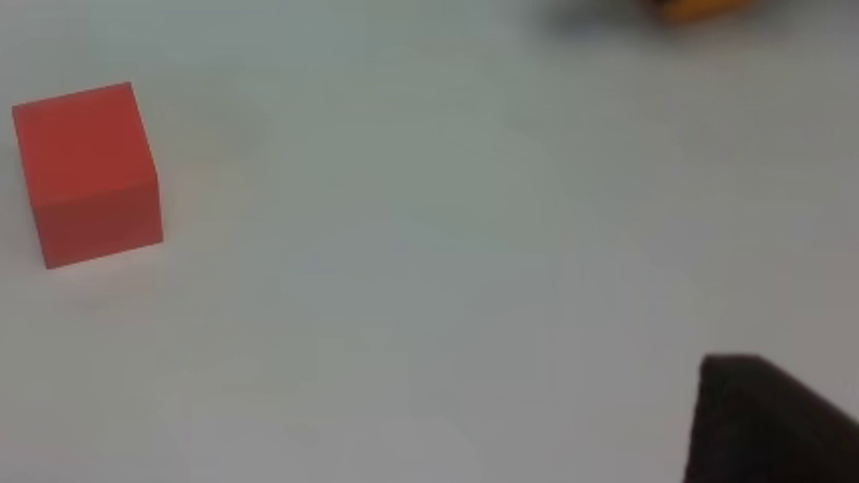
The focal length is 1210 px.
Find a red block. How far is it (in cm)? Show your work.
Pixel: (84, 142)
Edges: (72, 94), (108, 253)
Size in the image = √((108 − 72)² + (253 − 94)²) = 163 px
True size ≈ 5.4 cm
Distance from the camera = focal length × true size / size in the image = 1210 × 5.4 / 163 = 40.1 cm
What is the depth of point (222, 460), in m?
0.367
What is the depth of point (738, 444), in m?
0.107
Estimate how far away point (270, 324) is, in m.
0.394
